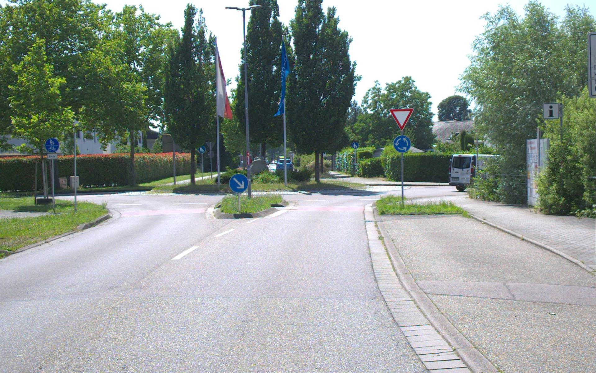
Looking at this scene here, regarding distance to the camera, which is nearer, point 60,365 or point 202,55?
point 60,365

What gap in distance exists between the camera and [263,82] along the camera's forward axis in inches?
2510

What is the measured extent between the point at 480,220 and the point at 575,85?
26.6 ft

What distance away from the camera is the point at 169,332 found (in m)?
9.75

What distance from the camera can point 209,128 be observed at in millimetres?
58448

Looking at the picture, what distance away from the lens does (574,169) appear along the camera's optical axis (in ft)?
91.5

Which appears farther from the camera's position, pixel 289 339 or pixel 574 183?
pixel 574 183

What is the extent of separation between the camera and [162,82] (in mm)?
72676

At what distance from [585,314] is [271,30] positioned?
54407mm

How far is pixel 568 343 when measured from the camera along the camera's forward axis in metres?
9.22

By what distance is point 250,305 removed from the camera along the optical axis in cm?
1158

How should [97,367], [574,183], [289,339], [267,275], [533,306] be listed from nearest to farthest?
[97,367] < [289,339] < [533,306] < [267,275] < [574,183]

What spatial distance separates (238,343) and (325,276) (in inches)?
220

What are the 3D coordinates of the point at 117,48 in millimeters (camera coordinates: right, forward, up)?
(-11282, 67331, 8462)

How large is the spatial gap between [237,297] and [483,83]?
26.6 metres

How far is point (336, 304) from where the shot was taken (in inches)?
469

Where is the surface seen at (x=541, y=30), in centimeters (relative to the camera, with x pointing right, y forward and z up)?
(804, 3484, 495)

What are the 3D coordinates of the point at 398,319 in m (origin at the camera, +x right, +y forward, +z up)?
(1.04, 10.84, -1.38)

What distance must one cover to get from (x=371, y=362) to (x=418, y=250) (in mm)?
11162

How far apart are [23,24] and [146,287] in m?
56.5

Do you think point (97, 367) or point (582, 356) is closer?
point (97, 367)

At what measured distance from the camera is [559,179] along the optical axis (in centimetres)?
2849

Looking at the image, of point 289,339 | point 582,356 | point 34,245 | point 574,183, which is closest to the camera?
point 582,356
